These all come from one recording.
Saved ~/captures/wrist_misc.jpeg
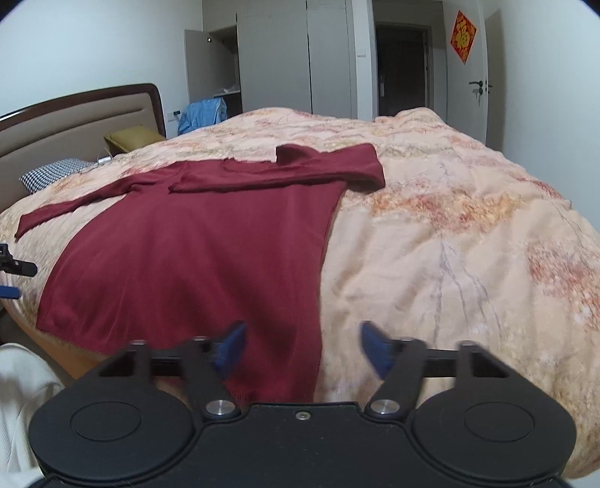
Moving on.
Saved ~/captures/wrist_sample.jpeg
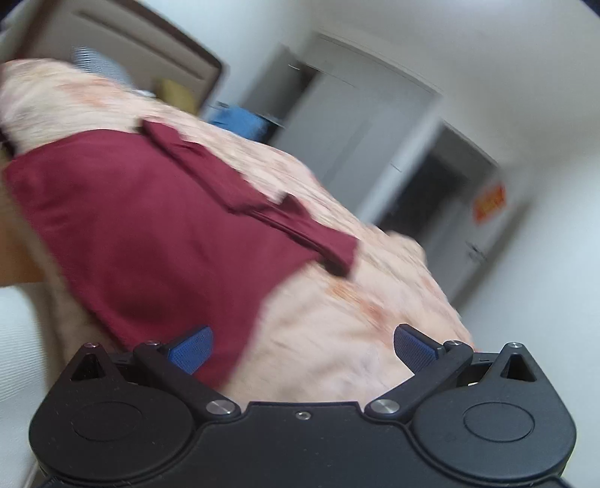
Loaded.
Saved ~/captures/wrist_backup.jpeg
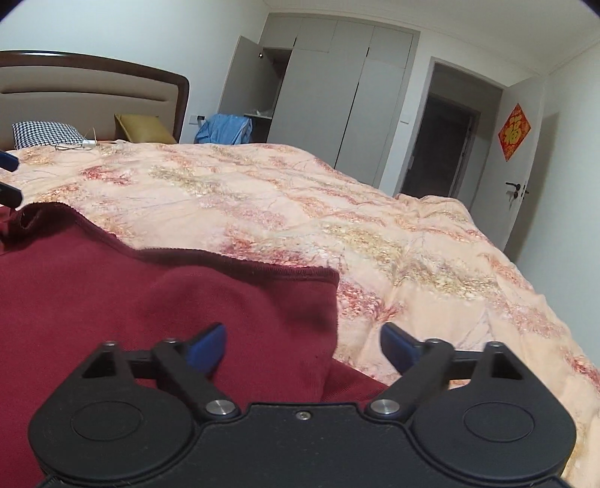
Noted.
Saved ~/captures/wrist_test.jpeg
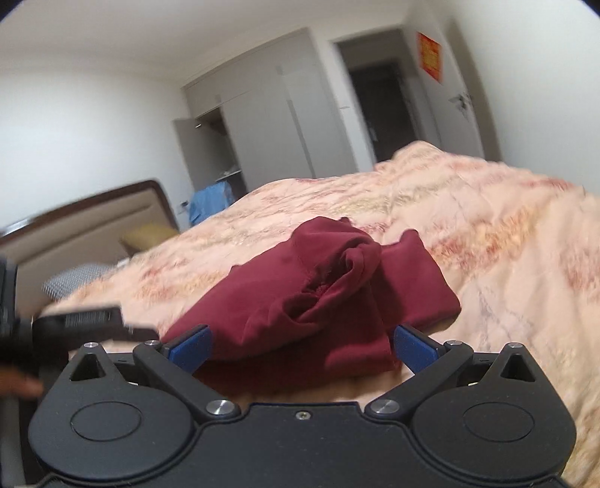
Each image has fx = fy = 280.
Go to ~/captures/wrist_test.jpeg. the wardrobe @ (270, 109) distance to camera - 275 cm
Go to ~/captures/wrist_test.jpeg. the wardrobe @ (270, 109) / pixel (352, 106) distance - 88 cm
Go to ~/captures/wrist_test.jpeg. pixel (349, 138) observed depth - 269 cm
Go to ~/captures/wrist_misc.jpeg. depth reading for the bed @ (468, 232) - 27 cm
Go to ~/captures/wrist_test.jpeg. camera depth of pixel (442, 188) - 55 cm
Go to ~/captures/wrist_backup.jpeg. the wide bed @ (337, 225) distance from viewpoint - 51 cm
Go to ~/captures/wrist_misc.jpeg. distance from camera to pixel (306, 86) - 251 cm
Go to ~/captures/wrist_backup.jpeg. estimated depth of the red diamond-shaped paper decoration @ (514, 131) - 167 cm
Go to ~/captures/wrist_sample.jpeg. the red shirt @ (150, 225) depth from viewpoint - 21 cm
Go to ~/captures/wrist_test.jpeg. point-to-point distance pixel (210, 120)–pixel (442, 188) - 346 cm
